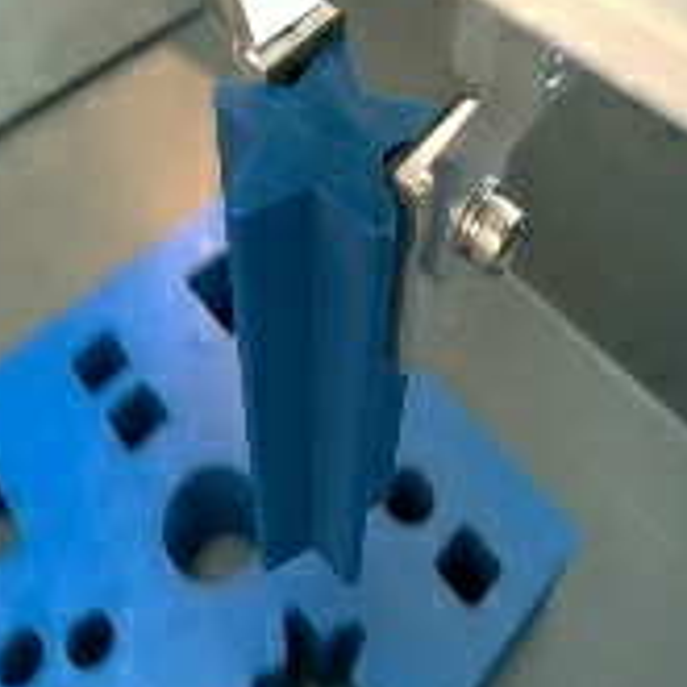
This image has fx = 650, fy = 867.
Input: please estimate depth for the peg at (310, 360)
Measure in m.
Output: 0.133 m
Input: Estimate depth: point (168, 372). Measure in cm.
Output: 30.4 cm
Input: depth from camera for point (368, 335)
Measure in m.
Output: 0.119 m
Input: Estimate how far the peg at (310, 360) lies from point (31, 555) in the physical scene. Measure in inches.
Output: 7.2 in
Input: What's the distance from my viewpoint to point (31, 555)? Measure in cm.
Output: 25.5 cm
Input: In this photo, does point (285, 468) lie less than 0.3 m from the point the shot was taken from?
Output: yep
